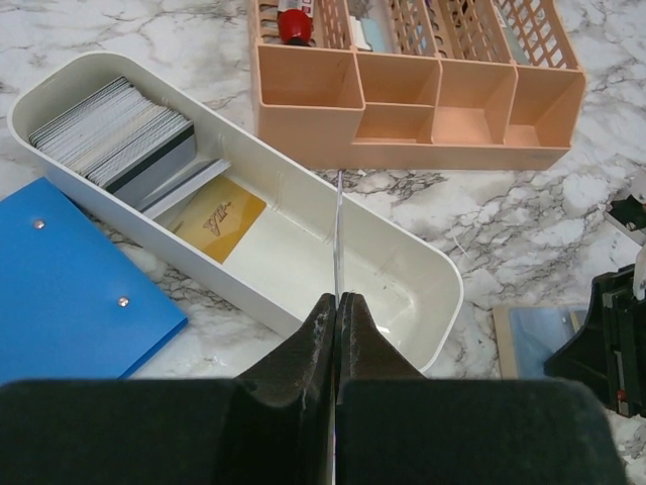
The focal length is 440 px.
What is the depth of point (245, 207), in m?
0.384
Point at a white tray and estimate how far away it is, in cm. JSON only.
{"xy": [273, 278], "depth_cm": 36.8}
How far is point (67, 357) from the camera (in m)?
0.296
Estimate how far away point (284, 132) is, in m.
0.364
